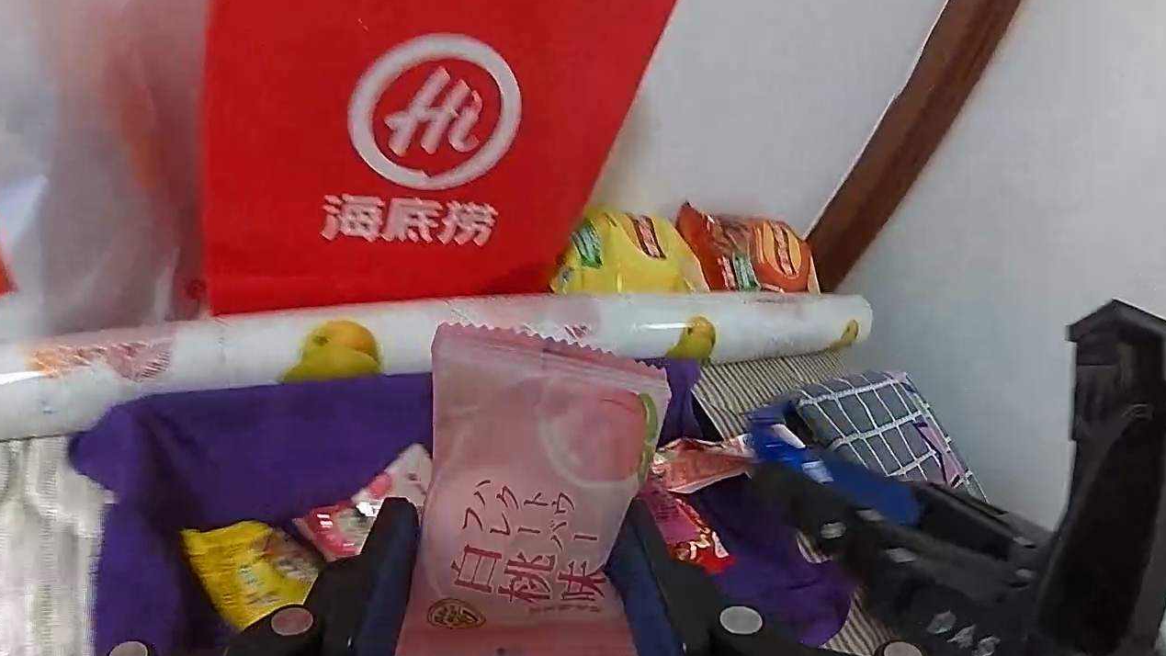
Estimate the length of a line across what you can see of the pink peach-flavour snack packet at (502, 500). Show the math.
Real size ≈ 3.8 cm
Edges: (428, 492), (624, 514)
Apparent size = √((624 − 428)² + (514 − 492)²) = 197 px
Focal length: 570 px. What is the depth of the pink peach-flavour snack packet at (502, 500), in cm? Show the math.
Distance from the camera = focal length × real size ÷ apparent size = 570 × 3.8 ÷ 197 = 11.0 cm
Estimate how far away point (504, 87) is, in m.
0.252
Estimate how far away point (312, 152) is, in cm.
24.5
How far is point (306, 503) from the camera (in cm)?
25.6
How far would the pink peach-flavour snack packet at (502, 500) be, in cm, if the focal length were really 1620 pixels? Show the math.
Distance from the camera = focal length × real size ÷ apparent size = 1620 × 3.8 ÷ 197 = 31.2 cm
